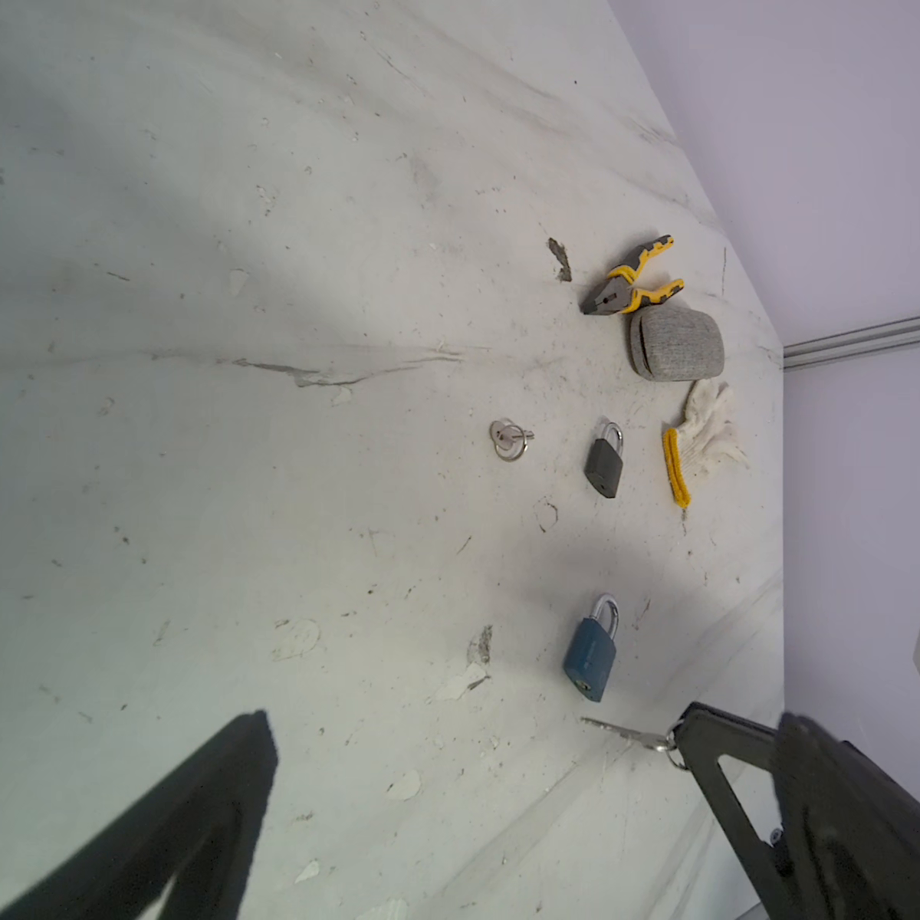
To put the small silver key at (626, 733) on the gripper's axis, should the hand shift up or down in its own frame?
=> down
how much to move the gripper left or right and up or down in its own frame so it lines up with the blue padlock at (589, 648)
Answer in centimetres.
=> right: 4.1 cm and down: 16.2 cm
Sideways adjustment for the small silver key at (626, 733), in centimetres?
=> right: 7.3 cm
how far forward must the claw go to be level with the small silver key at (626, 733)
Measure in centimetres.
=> 18.6 cm
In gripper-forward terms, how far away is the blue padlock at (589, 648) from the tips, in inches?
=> 7.0 in
